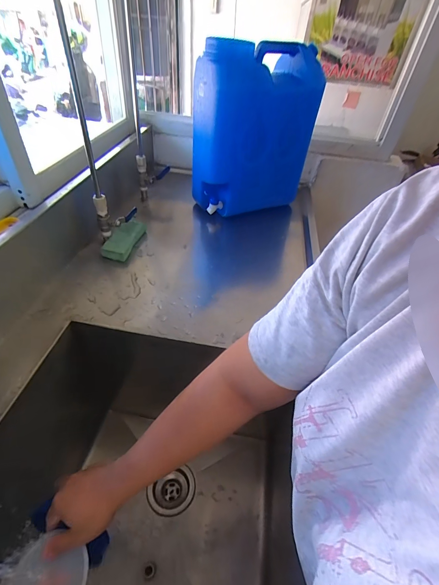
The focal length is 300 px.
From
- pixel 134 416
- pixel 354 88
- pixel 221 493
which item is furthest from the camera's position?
pixel 354 88

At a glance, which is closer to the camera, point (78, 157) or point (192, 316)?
point (192, 316)

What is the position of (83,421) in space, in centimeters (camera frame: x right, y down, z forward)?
(-38.4, 36.4, 83.6)

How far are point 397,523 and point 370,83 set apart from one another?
193.6 centimetres

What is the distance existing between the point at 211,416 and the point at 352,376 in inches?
7.26

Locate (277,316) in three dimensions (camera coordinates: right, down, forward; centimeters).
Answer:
(5.8, 2.4, 30.0)

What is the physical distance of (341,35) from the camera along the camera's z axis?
1.44m

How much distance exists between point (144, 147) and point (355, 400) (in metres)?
1.11

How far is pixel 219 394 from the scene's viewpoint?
338 millimetres

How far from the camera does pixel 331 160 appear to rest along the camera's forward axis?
101.7cm

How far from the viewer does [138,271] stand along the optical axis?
69.8cm

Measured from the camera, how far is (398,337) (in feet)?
0.64

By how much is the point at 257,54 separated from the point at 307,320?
70.3 cm

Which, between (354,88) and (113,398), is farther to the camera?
(354,88)

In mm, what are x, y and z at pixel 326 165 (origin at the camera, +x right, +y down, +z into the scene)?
(370, -440, 1026)

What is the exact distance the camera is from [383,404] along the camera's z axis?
0.639 feet

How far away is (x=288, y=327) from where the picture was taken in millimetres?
282

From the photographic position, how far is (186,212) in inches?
40.97

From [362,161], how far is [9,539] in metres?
1.27

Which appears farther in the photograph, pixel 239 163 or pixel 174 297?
pixel 239 163

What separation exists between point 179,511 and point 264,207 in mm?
845

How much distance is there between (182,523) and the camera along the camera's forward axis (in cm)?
66.6

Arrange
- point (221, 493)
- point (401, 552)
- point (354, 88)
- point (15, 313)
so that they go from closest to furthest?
1. point (401, 552)
2. point (15, 313)
3. point (221, 493)
4. point (354, 88)
